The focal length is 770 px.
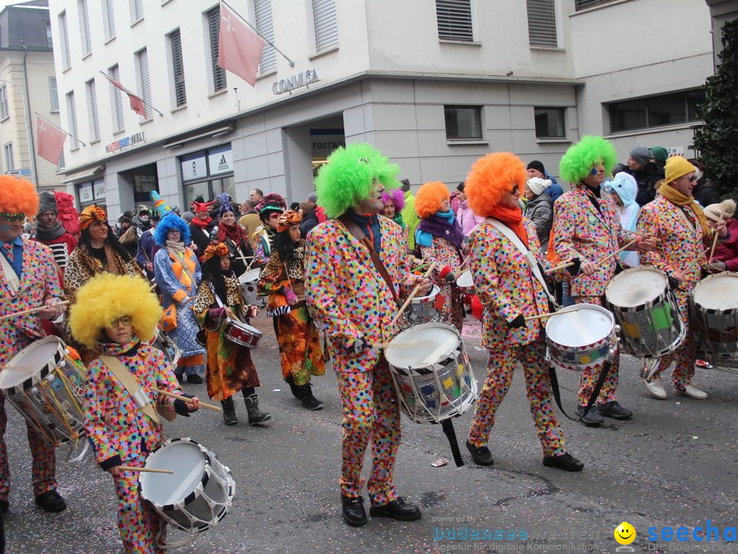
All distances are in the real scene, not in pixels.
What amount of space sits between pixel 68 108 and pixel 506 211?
30502 mm

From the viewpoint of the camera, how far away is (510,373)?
4908mm

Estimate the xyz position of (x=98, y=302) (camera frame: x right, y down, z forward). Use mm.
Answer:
(-1415, 130, 4043)

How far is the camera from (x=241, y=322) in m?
6.63

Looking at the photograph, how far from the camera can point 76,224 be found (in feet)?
27.7

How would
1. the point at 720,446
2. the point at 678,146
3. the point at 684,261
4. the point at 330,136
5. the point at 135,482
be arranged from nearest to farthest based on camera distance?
the point at 135,482 → the point at 720,446 → the point at 684,261 → the point at 678,146 → the point at 330,136

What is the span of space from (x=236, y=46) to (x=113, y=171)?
1305 centimetres

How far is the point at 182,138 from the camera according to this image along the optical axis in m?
22.6

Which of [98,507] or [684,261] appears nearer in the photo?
[98,507]

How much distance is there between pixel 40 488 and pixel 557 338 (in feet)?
11.4

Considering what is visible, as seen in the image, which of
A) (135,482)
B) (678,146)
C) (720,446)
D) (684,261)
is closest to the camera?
(135,482)

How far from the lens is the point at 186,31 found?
2164 centimetres

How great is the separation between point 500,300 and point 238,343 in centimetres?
257

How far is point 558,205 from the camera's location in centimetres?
586

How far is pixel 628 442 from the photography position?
541 centimetres

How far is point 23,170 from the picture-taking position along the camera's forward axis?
40294 mm

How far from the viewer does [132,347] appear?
4.05m

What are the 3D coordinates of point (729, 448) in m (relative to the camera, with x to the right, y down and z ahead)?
(2.40, 1.15, 5.12)

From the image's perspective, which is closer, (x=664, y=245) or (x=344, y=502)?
(x=344, y=502)

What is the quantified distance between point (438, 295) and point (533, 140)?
36.5ft

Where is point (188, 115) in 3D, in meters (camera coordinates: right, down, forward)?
(-5.20, -4.67, 22.31)

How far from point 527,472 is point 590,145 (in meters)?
2.49

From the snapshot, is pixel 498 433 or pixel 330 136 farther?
pixel 330 136
